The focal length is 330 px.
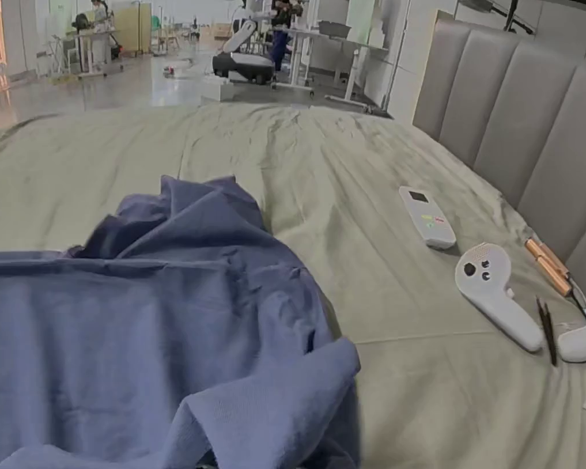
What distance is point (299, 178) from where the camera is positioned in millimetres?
390

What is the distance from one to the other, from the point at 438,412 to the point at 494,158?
591 millimetres

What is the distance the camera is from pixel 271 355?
20.0cm

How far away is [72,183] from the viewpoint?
1.158ft

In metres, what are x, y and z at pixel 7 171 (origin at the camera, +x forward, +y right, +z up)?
(0.380, -0.433, 0.130)

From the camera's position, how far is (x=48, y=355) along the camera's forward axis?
16.1 centimetres

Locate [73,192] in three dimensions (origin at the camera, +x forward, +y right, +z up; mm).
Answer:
(338, -259, 65)

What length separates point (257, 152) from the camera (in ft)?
1.42

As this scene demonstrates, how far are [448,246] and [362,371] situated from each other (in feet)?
0.63

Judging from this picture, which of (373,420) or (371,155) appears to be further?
(371,155)

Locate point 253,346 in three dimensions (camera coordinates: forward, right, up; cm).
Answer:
(20.4, -2.5, -7.3)

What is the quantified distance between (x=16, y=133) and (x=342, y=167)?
632 mm

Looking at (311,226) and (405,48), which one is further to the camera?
(405,48)

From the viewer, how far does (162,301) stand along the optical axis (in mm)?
214

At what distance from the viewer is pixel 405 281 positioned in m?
0.29

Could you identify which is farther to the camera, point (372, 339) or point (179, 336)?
point (372, 339)

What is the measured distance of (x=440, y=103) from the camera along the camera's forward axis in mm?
763

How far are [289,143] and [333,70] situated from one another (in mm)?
3098

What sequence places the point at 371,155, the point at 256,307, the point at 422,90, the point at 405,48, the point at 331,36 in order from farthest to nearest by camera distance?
1. the point at 331,36
2. the point at 405,48
3. the point at 422,90
4. the point at 371,155
5. the point at 256,307

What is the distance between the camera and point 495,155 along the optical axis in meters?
0.60

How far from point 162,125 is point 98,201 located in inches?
8.55

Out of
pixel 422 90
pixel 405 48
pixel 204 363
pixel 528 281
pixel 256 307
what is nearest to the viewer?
pixel 204 363

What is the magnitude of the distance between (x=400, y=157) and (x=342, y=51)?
4.08 m
